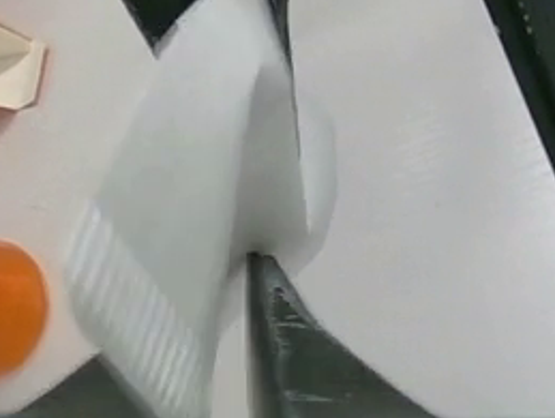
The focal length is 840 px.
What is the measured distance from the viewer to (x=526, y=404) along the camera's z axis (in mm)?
431

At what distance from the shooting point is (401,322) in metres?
0.459

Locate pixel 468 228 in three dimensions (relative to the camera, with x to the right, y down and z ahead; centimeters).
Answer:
(10.2, 1.0, 45.8)

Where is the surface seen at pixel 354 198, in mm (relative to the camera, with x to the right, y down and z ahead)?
(44, -6, 482)

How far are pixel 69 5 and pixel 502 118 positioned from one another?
1.012 ft

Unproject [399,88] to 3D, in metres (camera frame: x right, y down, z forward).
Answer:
(0.070, -0.070, 0.486)

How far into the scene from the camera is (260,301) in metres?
0.121

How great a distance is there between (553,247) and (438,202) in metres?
0.064

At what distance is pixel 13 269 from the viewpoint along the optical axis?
1.699 ft

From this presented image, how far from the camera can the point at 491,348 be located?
1.449 feet

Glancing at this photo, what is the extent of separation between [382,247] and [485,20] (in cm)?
14.2

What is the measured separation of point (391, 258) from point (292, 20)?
16.1 cm

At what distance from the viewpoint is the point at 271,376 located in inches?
3.68

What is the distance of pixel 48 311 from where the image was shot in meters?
0.533

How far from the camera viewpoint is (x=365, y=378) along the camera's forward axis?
93 millimetres

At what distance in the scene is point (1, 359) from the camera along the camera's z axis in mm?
515
